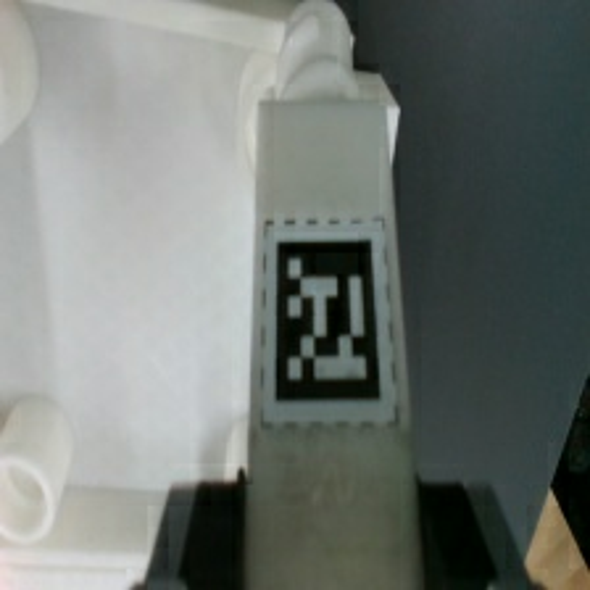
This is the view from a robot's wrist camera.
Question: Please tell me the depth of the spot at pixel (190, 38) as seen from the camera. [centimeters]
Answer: 17.5 cm.

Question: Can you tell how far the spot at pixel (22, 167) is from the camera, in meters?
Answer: 0.182 m.

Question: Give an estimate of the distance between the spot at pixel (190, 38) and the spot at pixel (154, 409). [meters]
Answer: 0.113 m.

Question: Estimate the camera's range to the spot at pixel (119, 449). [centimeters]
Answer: 23.0 cm.

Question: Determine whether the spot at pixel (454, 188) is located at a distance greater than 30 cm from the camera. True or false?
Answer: False.

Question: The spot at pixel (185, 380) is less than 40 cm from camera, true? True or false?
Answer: True.

